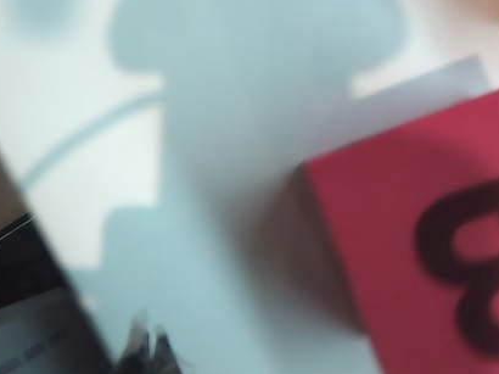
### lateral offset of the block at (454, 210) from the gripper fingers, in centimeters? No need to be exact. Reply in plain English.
Laterally, the block at (454, 210) lies away from the gripper tips by 5 centimeters right.

